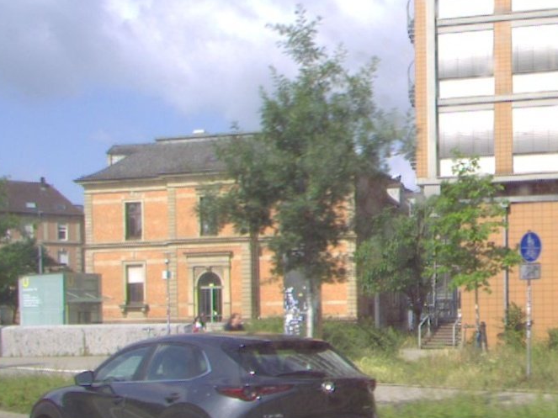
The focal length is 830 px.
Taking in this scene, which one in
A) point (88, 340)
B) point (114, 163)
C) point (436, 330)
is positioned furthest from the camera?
point (114, 163)

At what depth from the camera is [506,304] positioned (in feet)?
82.4

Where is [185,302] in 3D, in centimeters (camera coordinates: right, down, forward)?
(-592, 601, 5783)

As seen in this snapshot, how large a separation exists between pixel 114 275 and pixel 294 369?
55605mm

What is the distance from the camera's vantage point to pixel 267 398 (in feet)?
21.7

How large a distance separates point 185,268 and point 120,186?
7.83 meters

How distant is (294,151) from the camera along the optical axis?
36.2 ft

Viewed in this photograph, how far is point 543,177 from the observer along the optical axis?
3666 centimetres

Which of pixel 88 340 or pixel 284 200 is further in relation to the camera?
pixel 88 340

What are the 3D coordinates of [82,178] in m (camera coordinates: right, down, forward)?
(-12.89, -1.75, 62.95)

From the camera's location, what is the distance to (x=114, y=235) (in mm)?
61732

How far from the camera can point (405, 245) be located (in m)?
35.3

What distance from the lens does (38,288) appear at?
52569 mm

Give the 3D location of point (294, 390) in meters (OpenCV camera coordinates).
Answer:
(0.12, 1.42, 6.80)

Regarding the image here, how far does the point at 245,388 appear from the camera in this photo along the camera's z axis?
6694 millimetres

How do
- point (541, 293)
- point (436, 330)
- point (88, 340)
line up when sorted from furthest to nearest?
point (88, 340)
point (436, 330)
point (541, 293)

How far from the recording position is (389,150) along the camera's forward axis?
431 inches

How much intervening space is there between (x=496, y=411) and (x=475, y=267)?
475 inches

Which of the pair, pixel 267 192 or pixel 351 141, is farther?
pixel 267 192

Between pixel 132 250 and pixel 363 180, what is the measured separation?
5180cm

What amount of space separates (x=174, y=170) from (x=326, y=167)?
161ft

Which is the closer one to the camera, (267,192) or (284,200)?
(284,200)

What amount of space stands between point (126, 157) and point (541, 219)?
4338cm
